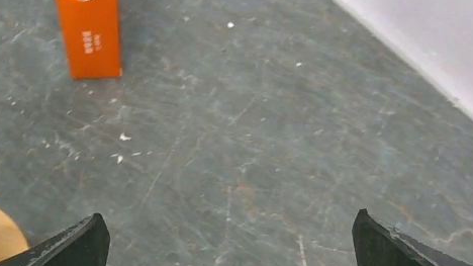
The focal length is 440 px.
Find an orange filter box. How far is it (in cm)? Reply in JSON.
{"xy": [89, 16], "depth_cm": 38.5}
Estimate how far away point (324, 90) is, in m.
0.533
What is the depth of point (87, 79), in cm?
47.5
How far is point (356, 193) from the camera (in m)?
0.486
